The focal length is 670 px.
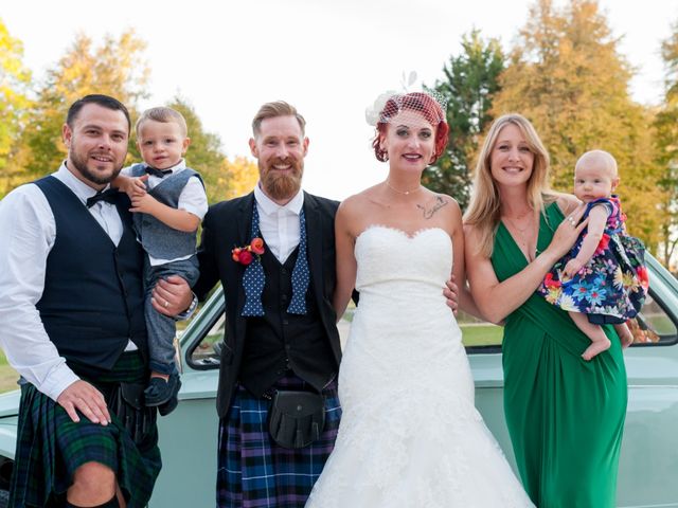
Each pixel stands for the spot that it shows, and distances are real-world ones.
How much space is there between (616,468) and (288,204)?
181 cm

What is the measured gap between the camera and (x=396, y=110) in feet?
10.2

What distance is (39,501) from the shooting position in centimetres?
262

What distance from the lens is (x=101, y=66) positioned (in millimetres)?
21234

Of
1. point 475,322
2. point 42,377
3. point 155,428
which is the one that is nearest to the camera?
point 42,377

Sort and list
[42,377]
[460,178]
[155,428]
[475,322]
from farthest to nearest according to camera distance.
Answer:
[460,178] > [475,322] > [155,428] > [42,377]

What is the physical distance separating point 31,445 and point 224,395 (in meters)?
0.79

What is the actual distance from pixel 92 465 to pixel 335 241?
1392 mm

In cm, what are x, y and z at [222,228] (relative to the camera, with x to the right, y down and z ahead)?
(-54, -12, 310)

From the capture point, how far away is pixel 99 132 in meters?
2.75

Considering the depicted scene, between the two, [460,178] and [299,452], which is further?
[460,178]

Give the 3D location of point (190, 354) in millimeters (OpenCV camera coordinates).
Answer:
(-807, 543, 3643)

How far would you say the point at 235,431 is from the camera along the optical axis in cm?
301

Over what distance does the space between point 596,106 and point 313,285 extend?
20418 mm

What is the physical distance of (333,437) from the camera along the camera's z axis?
122 inches

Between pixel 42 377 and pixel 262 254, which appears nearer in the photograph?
pixel 42 377

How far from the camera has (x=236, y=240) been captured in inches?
121

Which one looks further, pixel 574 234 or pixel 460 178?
pixel 460 178

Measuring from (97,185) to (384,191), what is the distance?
4.17 ft

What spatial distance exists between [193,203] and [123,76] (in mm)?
20035

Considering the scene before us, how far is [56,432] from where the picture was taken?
8.28 feet

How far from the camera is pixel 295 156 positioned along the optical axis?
10.0 ft

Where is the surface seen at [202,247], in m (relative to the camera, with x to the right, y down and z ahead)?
(-0.64, -0.03, 3.18)
